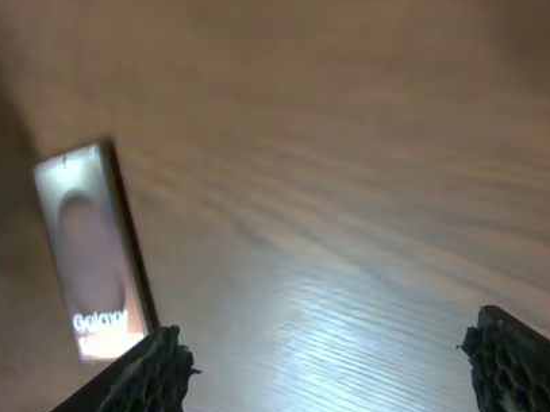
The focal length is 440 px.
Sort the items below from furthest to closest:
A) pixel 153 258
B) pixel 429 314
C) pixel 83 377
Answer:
pixel 83 377 → pixel 153 258 → pixel 429 314

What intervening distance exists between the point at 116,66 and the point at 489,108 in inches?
10.36

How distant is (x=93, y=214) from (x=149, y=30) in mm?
142

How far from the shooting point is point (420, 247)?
0.259 meters

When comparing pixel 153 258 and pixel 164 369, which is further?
pixel 153 258

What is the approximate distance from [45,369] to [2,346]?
5.3 centimetres

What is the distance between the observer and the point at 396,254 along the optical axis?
0.872 ft

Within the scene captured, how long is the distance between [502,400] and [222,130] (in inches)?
10.03

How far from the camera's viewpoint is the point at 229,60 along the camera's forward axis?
0.297 m

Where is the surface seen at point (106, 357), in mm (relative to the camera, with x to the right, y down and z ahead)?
(-134, 121, 364)

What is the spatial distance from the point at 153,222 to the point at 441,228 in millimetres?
206

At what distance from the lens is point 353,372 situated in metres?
0.285

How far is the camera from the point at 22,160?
38.4 centimetres

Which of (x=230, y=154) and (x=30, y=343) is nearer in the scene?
(x=230, y=154)

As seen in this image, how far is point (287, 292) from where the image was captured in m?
0.298

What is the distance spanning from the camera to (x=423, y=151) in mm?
252

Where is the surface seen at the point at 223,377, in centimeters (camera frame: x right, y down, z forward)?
(-3.7, 12.5, 32.7)

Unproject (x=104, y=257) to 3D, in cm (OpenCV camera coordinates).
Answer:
(-12.8, 3.9, 34.5)

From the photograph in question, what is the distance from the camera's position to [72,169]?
0.350 meters

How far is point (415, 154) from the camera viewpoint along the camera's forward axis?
255mm

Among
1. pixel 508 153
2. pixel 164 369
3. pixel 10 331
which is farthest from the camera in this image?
pixel 10 331

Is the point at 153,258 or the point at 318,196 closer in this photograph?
the point at 318,196

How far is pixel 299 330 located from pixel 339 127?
138 millimetres
